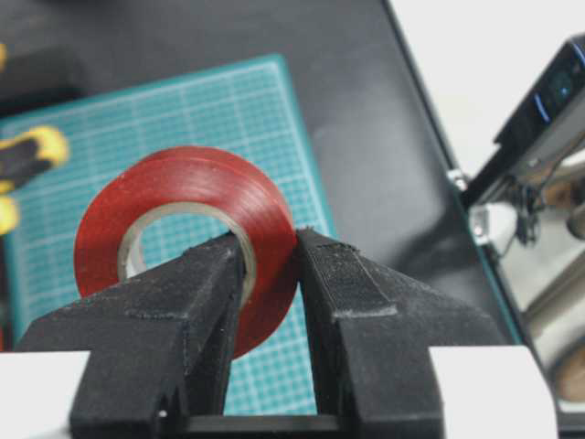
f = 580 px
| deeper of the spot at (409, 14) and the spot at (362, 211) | the spot at (409, 14) |
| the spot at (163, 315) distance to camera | 0.3 ft |
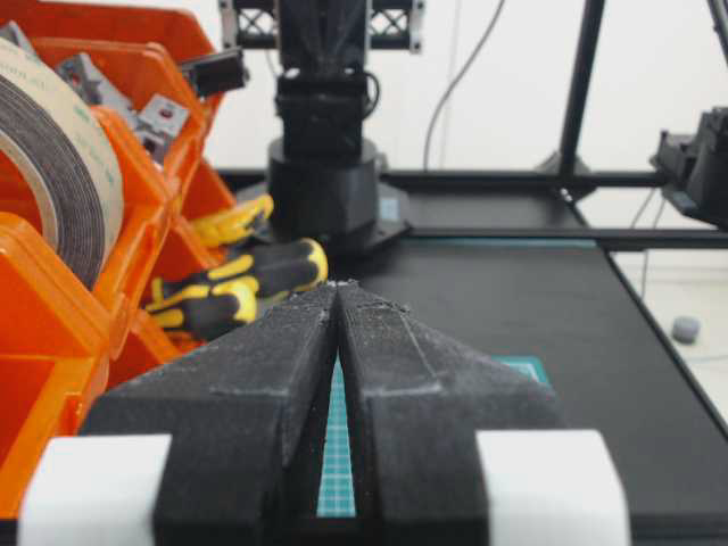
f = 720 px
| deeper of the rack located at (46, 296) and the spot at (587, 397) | the rack located at (46, 296) |
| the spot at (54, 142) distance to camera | 0.8 ft |
